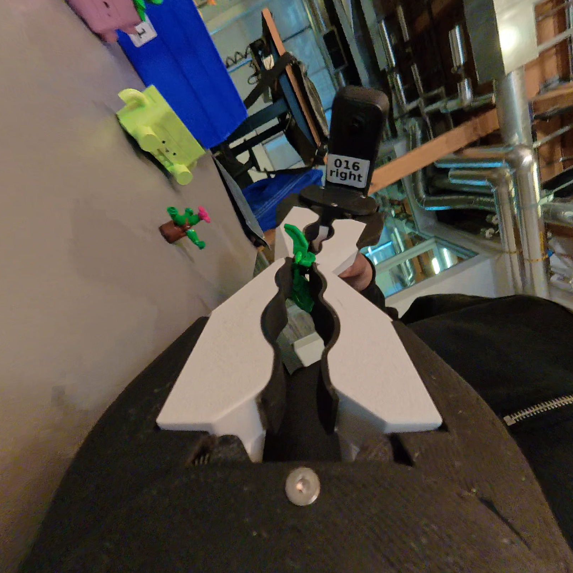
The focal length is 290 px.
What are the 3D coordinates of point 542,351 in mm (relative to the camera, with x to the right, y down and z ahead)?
(247, 62, 256)

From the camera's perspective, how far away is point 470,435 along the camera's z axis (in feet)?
0.192

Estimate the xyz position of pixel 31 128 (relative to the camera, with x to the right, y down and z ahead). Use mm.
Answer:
(-128, -80, 159)

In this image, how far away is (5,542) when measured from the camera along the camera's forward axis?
78 mm

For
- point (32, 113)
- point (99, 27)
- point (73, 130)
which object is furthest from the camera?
point (99, 27)

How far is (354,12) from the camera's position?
4.221 m

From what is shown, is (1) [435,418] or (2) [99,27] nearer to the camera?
(1) [435,418]

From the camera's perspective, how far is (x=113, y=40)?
325 millimetres

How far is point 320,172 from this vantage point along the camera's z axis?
6.591 ft

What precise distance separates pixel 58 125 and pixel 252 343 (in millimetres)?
189

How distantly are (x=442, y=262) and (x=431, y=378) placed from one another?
186.17 inches

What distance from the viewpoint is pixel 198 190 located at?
392 mm

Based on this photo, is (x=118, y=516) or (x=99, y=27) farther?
(x=99, y=27)

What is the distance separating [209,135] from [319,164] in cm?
134.2

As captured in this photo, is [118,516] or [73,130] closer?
[118,516]

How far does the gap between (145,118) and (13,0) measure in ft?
0.288

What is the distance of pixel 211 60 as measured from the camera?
37.1cm

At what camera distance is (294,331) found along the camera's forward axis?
419.1cm

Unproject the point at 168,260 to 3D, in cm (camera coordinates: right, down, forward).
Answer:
(-8.7, -1.9, 22.4)

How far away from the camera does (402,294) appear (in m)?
3.129

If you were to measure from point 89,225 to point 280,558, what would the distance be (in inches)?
6.89

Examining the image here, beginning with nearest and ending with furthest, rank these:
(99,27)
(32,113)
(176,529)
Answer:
(176,529), (32,113), (99,27)

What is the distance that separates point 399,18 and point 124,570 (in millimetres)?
5002
